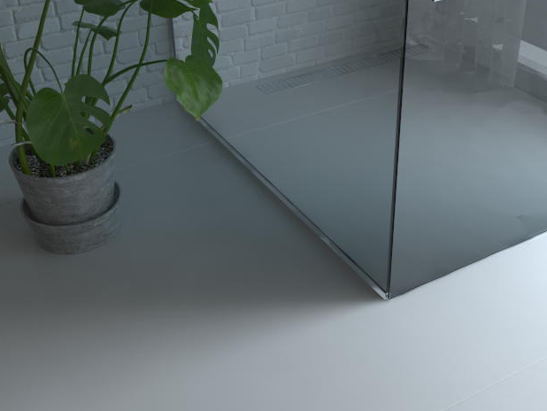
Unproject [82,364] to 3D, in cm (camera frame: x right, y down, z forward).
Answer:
(-47, 39, 195)

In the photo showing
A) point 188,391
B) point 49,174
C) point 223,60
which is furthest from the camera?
point 223,60

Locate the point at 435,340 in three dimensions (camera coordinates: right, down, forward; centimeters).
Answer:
(40, 33, 199)

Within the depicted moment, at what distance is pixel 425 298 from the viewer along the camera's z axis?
212 centimetres

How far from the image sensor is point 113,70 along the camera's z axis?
2.92 m

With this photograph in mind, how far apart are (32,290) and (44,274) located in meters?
0.07

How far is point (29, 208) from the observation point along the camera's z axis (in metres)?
2.29

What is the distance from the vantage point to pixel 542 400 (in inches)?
72.1

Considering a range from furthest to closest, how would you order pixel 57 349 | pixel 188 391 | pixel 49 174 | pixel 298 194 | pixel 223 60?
pixel 223 60 > pixel 298 194 > pixel 49 174 > pixel 57 349 > pixel 188 391

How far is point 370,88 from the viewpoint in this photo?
73.6 inches

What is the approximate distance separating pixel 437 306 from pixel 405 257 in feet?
0.52

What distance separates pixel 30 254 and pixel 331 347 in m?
0.95

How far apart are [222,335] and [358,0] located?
900mm

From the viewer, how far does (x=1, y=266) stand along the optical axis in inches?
89.5

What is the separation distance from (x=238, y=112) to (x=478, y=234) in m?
0.90

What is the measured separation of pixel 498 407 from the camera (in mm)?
1817

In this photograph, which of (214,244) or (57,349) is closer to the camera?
(57,349)

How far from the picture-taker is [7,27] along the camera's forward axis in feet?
8.66

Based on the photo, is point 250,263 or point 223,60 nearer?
point 250,263

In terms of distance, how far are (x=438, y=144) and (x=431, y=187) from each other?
12cm

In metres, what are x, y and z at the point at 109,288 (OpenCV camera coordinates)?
(-0.45, 0.23, 2.18)

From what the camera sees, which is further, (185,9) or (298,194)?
(298,194)

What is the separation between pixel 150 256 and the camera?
2.30 meters
